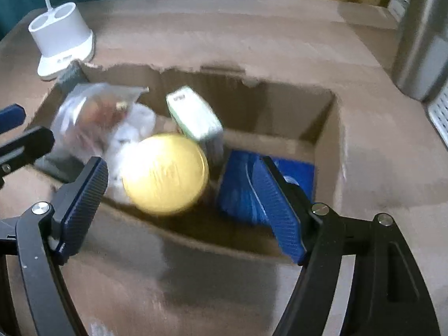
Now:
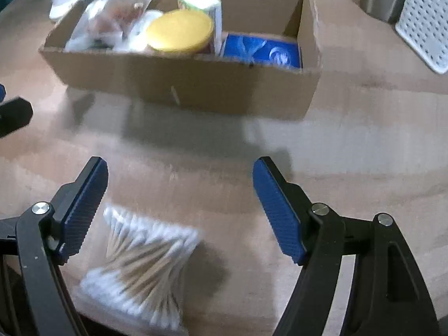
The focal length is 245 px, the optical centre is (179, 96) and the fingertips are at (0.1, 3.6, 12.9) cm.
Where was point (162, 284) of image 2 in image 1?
out of view
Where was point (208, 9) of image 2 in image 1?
[204, 139]
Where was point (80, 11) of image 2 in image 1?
[58, 100]
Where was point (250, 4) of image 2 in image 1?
[262, 108]
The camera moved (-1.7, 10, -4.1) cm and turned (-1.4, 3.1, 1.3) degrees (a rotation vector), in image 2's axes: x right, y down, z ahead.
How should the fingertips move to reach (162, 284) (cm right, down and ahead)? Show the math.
Same point in image 1: out of view, so can't triangulate
Depth ≈ 12.0 cm
Right of the camera ≈ -1.1 cm
Down from the camera ≈ 11.8 cm
From the fingertips = (right, down, depth) − fingertips = (-1.1, 11.8, 12.0) − (0.1, 3.6, 12.9) = (-1.2, 8.2, -0.9) cm
Between the fingers? no
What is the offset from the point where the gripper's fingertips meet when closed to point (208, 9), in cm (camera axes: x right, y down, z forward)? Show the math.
Same point in image 1: (204, 139)
Lens distortion: small
Without the rotation = (204, 139) rotated by (1.4, -3.1, -1.3) degrees = (191, 132)
Shift in y = 132 − 9 = 123 px
Pixels from centre = 132 − 96 = 36 px
Depth = (focal length × move down − pixels from centre × move ahead) ÷ shift = (245 × 10 − 36 × (-4.1)) ÷ 123 = (2450 − (-147.6)) ÷ 123 = 2597.6 ÷ 123 = 21.1 cm
Right of the camera ≈ 2.6 cm
Down from the camera ≈ -7.8 cm
From the fingertips = (right, down, depth) − fingertips = (2.6, -7.8, 21.1) − (0.1, 3.6, 12.9) = (2.5, -11.4, 8.2) cm
Between the fingers? no
